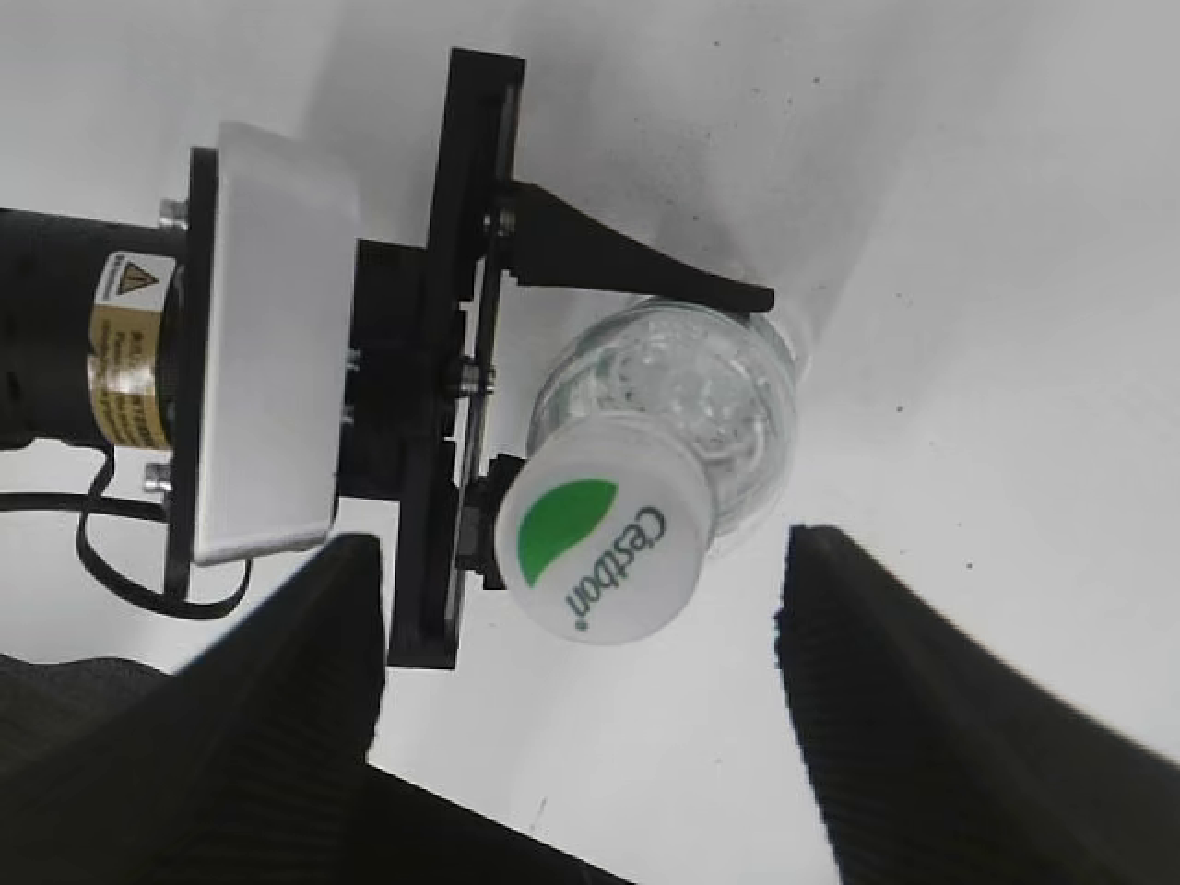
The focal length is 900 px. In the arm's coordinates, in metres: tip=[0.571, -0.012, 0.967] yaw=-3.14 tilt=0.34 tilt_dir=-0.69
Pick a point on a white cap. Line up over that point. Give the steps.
White cap: pixel (603, 526)
Where the gripper would land: (603, 569)
Error right in the picture ≈ 0.000 m
Error up in the picture ≈ 0.007 m
Picture right, in the arm's axes = (cos(yaw), sin(yaw)) = (cos(-3.14), sin(-3.14)) = (-1.000, -0.002)
Picture up, in the arm's axes = (-sin(yaw), cos(yaw)) = (0.002, -1.000)
Move = error right * picture right + error up * picture up = 0.000 * (-1.000, -0.002) + 0.007 * (0.002, -1.000) = (0.000, -0.007) m
New position = tip + move = (0.571, -0.012) + (0.000, -0.007) = (0.571, -0.019) m
Distance to move = sqrt(0.000^2 + (-0.007)^2) = 0.007 m
Lined up to begin with (within 0.02 m)? 0.007 < 0.02, so yes
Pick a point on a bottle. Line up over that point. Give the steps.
Bottle: pixel (660, 432)
Where the gripper would land: (603, 569)
Error right in the picture ≈ 0.006 m
Error up in the picture ≈ 0.017 m
Picture right, in the arm's axes = (cos(yaw), sin(yaw)) = (cos(-3.14), sin(-3.14)) = (-1.000, -0.002)
Picture up, in the arm's axes = (-sin(yaw), cos(yaw)) = (0.002, -1.000)
Move = error right * picture right + error up * picture up = 0.006 * (-1.000, -0.002) + 0.017 * (0.002, -1.000) = (-0.006, -0.017) m
New position = tip + move = (0.571, -0.012) + (-0.006, -0.017) = (0.565, -0.029) m
Distance to move = sqrt((-0.006)^2 + (-0.017)^2) = 0.018 m
Lined up to begin with (within 0.02 m)? 0.018 < 0.02, so yes
